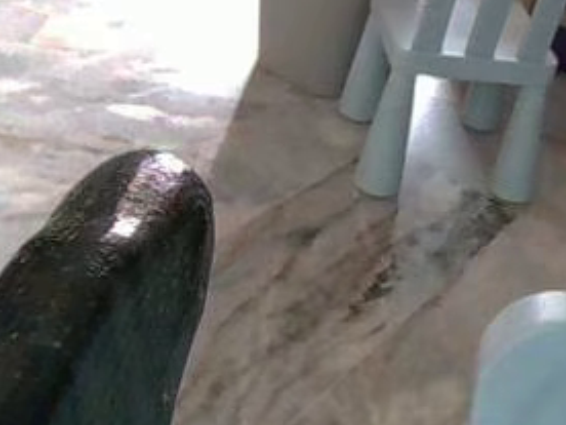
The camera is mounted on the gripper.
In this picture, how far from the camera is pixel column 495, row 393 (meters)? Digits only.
0.372
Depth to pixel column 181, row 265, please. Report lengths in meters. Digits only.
0.092
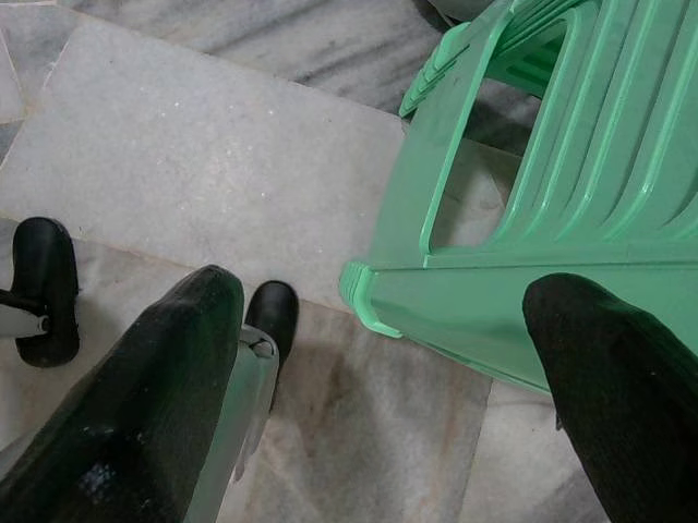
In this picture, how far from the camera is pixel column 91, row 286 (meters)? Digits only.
0.630
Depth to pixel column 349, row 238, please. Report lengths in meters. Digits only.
0.666
